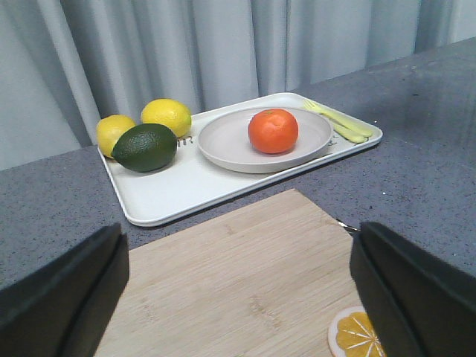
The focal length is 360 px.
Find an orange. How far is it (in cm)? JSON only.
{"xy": [273, 128], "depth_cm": 48.5}
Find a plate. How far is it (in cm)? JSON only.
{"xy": [224, 141], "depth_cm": 57.9}
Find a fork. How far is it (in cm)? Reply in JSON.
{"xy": [355, 133], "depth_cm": 54.4}
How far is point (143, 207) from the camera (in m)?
0.435
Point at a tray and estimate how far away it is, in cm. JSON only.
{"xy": [154, 198], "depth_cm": 45.1}
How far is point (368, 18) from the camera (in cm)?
82.0
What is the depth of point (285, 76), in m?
0.772
